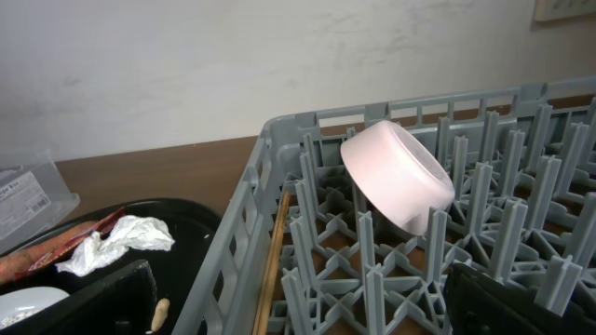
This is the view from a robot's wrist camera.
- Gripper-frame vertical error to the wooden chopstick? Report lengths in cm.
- down by 14.0 cm
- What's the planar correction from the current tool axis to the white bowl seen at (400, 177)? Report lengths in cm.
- right by 8.8 cm, down by 4.3 cm
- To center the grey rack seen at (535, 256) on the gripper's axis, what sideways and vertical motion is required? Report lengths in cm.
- right by 20.8 cm, down by 10.8 cm
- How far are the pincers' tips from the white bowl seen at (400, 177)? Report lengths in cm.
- 18.5 cm
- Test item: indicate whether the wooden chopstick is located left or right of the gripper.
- left
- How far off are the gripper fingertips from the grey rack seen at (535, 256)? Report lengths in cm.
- 27.0 cm
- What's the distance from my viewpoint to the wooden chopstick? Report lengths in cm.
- 24.0 cm
